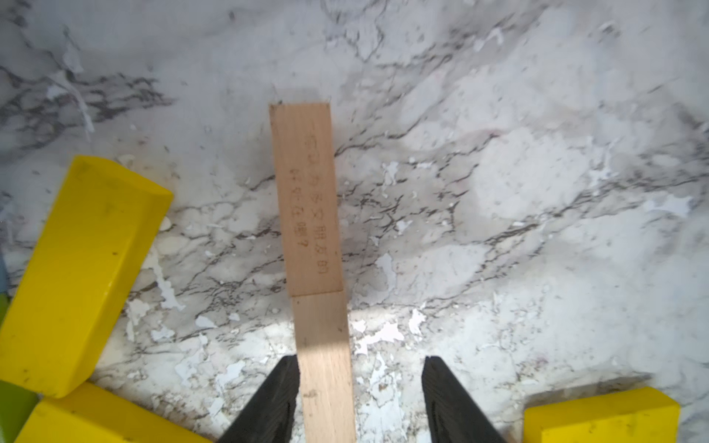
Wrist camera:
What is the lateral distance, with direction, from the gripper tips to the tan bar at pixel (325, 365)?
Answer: Left 0.014m.
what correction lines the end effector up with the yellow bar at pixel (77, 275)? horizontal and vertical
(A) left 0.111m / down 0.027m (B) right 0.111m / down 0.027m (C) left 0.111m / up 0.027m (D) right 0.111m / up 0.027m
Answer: (C) left 0.111m / up 0.027m
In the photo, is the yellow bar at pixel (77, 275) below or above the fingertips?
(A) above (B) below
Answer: (A) above
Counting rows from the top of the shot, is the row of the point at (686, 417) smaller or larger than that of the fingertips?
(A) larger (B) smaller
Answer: (A) larger
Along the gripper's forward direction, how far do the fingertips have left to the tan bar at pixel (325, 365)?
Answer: 0.011m.
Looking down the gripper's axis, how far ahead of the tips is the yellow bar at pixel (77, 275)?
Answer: 0.017m.
